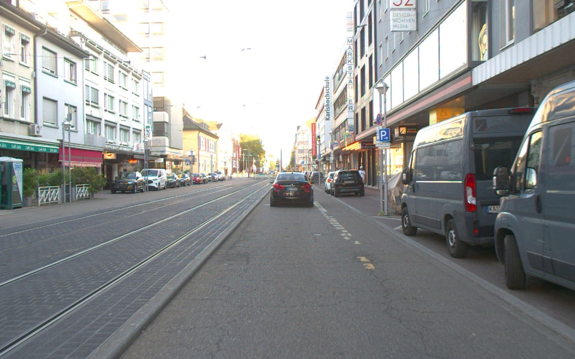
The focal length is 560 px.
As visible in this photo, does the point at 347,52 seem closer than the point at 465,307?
No

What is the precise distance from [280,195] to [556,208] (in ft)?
57.0

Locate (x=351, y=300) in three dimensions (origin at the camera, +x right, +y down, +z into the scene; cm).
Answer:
(77, 138, 670)

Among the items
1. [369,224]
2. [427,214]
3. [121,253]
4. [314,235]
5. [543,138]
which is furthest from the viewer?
[369,224]

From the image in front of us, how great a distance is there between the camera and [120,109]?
56.3 meters

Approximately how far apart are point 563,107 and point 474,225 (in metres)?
3.43

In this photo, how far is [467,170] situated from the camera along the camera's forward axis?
29.8 feet

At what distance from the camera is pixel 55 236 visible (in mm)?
13408

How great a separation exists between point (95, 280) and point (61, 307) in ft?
4.70

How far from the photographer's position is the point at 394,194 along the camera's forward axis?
18624 millimetres

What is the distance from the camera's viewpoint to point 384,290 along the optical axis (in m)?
7.26

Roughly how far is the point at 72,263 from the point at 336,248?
481 cm

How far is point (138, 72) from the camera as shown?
6074cm

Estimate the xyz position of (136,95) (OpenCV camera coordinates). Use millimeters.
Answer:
(-16701, -8902, 61787)

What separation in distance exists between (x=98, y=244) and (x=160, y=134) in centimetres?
6592

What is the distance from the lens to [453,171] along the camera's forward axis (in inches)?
388

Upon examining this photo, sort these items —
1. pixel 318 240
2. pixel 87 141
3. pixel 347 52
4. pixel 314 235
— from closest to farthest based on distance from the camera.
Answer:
pixel 318 240 → pixel 314 235 → pixel 87 141 → pixel 347 52

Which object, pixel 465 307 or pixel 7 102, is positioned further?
pixel 7 102

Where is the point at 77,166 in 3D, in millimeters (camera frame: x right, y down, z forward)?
(-14707, -856, 39406)

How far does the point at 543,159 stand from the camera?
6.29 metres

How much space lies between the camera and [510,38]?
675 inches

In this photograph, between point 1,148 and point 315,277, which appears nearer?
point 315,277

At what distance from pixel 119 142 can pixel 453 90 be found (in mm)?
43347
